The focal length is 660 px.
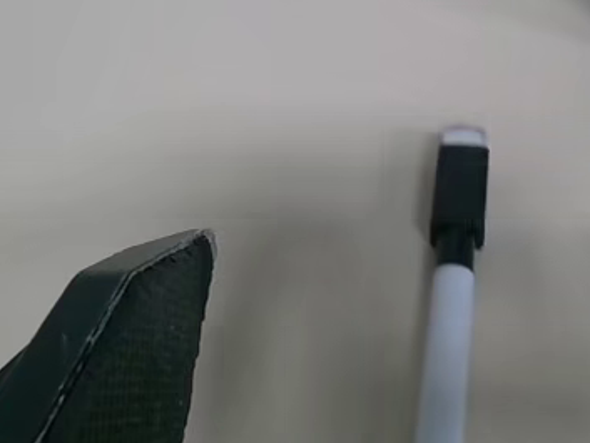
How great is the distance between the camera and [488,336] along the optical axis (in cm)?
13.3

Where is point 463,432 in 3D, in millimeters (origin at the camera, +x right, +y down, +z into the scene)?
(32, 40, 122)

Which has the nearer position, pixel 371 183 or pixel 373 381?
pixel 373 381

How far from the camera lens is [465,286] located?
0.137m

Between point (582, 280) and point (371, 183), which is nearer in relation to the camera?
point (582, 280)

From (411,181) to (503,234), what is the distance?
0.090ft

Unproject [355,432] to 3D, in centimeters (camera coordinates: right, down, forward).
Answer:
(1.2, 4.1, 12.8)

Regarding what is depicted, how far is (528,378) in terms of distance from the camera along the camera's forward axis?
0.409ft

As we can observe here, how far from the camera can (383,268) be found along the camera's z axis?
0.489ft

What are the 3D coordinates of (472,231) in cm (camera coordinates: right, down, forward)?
(4.0, 0.2, 14.3)

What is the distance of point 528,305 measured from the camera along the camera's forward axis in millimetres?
135

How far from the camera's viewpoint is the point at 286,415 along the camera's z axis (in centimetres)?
13.1

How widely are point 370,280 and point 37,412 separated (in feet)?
0.308

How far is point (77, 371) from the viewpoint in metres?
0.066

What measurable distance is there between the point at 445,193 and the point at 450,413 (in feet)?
0.168

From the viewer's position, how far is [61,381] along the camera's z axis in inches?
2.56

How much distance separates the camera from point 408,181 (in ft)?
0.533

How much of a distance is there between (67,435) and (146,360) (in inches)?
0.62

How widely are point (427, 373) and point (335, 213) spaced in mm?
48
